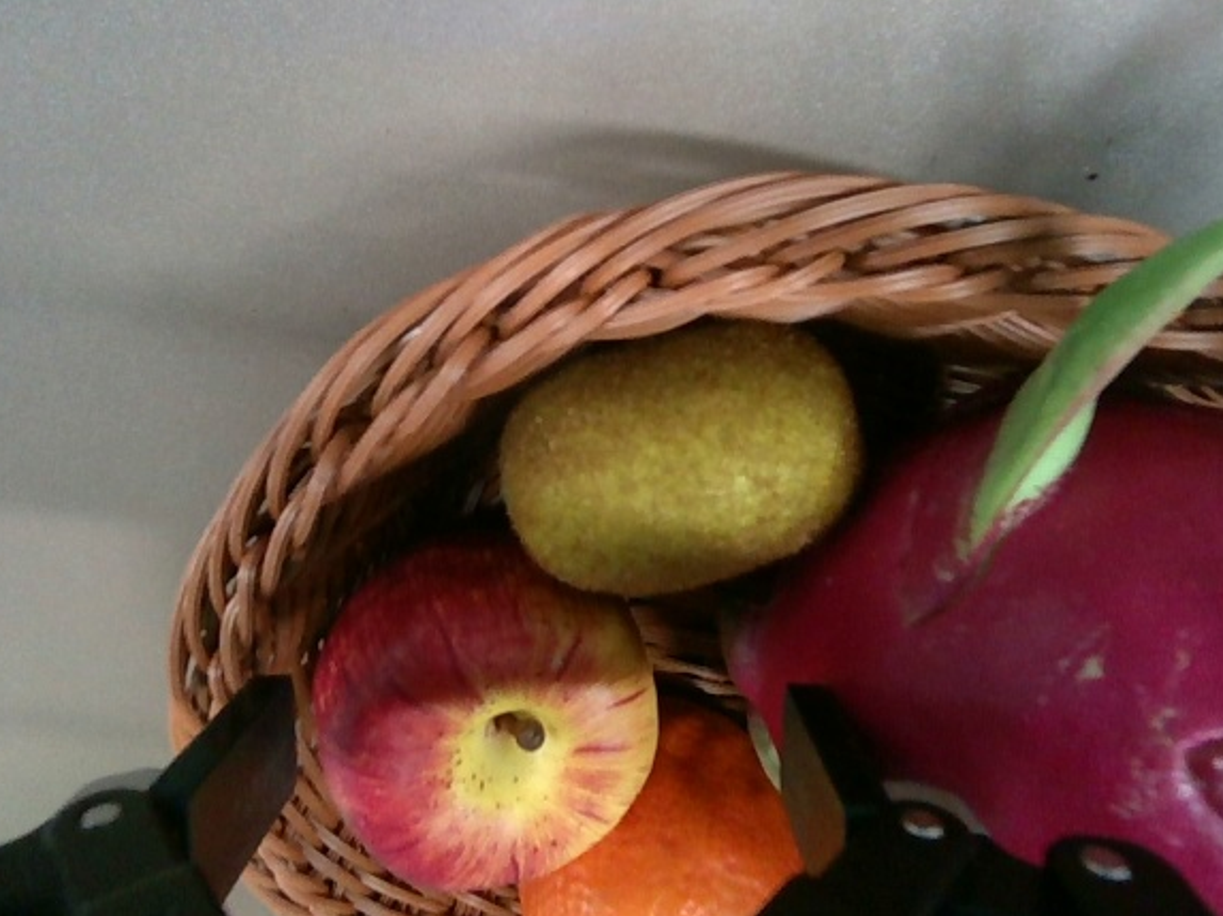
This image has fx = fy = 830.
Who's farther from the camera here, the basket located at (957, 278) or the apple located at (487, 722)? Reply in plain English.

Of the basket located at (957, 278) and the apple located at (487, 722), the one farther from the camera is the apple.

